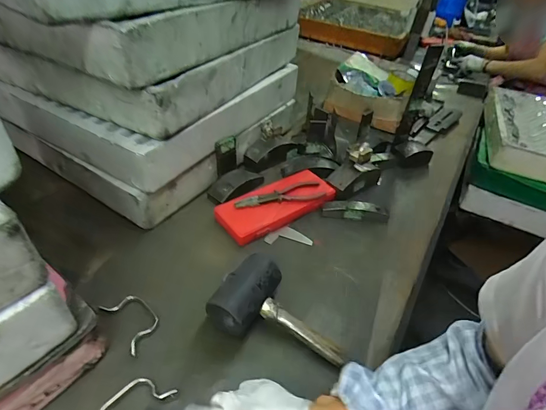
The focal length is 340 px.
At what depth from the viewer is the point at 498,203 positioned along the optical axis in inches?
44.13

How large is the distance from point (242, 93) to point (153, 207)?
1.007 feet

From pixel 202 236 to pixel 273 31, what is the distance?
1.634 ft

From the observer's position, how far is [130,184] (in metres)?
0.592

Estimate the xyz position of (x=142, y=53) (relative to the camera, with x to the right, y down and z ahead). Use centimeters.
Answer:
(-18.1, -21.0, 46.7)

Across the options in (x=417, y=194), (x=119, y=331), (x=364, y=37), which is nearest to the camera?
(x=119, y=331)

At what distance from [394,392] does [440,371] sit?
0.056 meters

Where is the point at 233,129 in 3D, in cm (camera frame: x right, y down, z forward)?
(-8.8, -16.7, 74.8)

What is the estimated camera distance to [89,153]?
0.612 metres

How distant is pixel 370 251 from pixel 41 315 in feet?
1.764

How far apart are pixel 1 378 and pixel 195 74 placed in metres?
0.469

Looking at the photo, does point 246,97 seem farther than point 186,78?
Yes

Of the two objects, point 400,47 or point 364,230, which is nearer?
point 364,230

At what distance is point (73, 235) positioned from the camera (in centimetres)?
61.3

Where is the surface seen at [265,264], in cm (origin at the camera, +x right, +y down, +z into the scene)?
(-1.2, 9.2, 51.6)

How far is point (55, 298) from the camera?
0.340 meters

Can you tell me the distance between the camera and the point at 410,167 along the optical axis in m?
0.904

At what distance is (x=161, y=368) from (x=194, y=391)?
0.057 m

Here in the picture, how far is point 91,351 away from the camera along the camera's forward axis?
1.418ft

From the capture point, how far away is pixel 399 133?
0.939 meters

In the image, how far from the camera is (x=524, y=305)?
27.2 cm

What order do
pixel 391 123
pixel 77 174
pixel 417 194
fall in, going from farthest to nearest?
pixel 391 123 → pixel 417 194 → pixel 77 174

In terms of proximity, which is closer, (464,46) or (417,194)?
(417,194)
